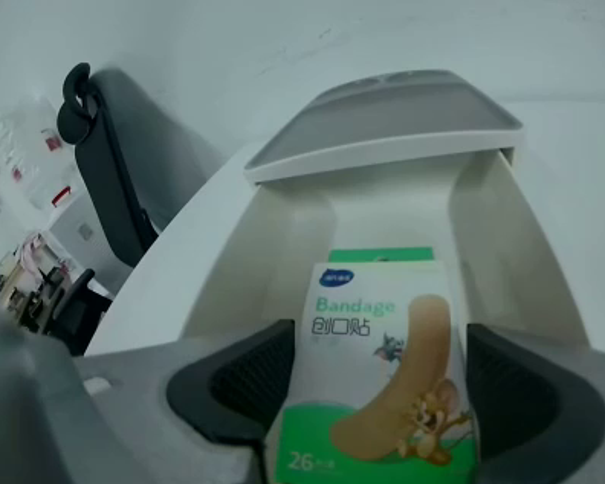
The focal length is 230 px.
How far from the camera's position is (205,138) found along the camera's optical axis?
1.941ft

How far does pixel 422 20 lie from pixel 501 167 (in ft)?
1.220

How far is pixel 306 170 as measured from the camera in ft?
0.491

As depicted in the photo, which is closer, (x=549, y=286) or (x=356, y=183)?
(x=549, y=286)

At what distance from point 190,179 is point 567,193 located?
87.4cm

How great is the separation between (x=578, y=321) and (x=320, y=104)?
0.297 m

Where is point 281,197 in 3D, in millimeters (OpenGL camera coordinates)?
(-18, 36, -192)

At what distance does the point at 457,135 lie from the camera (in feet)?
0.324

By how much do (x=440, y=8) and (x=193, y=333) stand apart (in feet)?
1.705

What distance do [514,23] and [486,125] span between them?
0.388 meters

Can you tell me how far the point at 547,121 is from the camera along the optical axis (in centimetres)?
18.6

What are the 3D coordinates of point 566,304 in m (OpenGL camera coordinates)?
(0.090, -0.028, -0.048)

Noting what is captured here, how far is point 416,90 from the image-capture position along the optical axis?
17.9 centimetres

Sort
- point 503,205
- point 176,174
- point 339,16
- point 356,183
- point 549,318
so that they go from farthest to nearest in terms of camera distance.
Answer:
point 176,174 → point 339,16 → point 356,183 → point 503,205 → point 549,318

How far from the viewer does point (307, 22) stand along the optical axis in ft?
1.044

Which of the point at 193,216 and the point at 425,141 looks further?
the point at 193,216

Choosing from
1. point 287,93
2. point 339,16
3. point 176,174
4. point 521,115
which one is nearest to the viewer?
point 521,115

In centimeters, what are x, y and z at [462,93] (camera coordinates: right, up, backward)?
(13.8, 13.6, -14.7)

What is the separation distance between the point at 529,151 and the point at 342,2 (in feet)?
1.291

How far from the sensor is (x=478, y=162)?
0.398 ft

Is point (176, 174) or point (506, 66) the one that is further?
point (176, 174)

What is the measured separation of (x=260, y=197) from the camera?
17.2 centimetres

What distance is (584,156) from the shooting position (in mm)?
127
